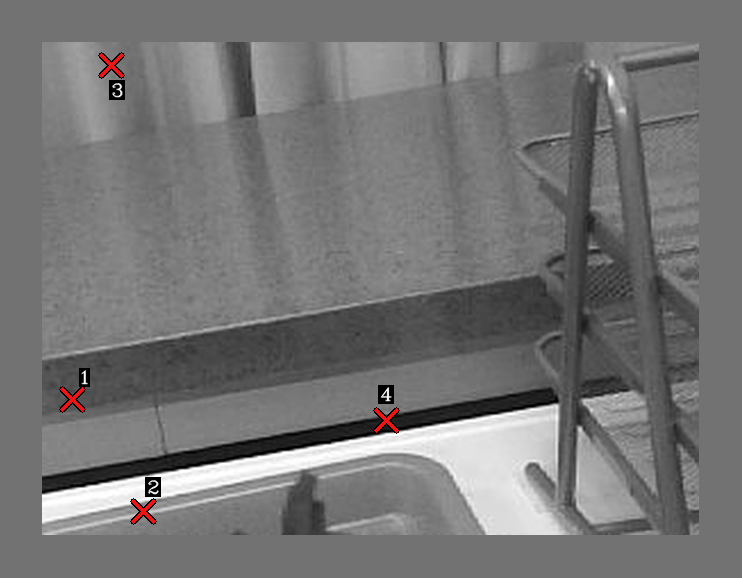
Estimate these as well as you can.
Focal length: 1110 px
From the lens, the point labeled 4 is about 74.8 centimeters away.
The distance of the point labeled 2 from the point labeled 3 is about 70.4 centimeters.
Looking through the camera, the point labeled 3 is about 120.2 centimeters away.
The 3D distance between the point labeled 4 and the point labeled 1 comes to 20.8 centimeters.
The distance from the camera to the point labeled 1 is 69.9 centimeters.
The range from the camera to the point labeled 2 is 62.0 centimeters.
